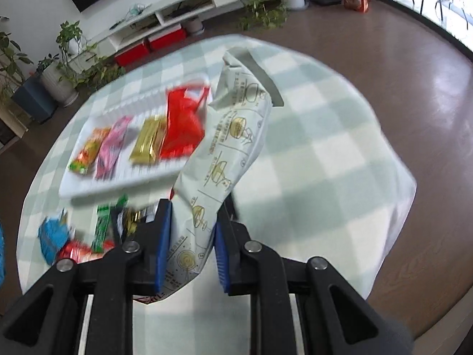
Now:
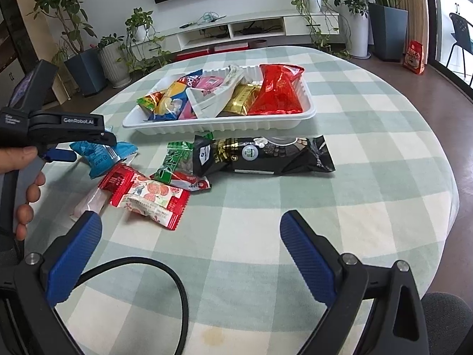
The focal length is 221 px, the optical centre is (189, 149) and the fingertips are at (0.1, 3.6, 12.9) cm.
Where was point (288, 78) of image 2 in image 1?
[190, 108]
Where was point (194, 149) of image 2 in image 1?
[112, 219]
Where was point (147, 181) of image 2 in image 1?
[87, 255]
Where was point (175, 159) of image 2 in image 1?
[103, 228]
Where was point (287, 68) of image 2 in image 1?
[190, 94]
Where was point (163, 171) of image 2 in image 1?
[95, 244]
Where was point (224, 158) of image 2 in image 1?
[132, 232]
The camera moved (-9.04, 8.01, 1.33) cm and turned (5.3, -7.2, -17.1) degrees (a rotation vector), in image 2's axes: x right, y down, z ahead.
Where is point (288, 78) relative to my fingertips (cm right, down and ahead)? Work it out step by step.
Match in image 1: (190, 108)
Lens distortion: too large to triangulate
Estimated depth ≈ 27.6 cm
Right of the camera ≈ 13.7 cm
Down from the camera ≈ -9.9 cm
From the fingertips = (right, down, depth) - fingertips = (13.7, -9.9, 27.6) - (0.1, 3.6, 12.9) = (13.6, -13.5, 14.7) cm
Is that point where the fingertips would close? no
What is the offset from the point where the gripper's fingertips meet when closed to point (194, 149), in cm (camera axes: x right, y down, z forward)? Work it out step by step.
Match in image 1: (112, 219)
Lens distortion: too large to triangulate
Estimated depth ≈ 23.4 cm
Right of the camera = (x - centre x) * depth / focal length = (194 - 189) * 23.4 / 221 = 0.5 cm
Down from the camera = (y - centre y) * depth / focal length = (149 - 149) * 23.4 / 221 = 0.0 cm
From the fingertips = (right, down, depth) - fingertips = (0.5, 0.0, 23.4) - (0.1, 3.6, 12.9) = (0.4, -3.6, 10.5) cm
Is that point where the fingertips would close? no
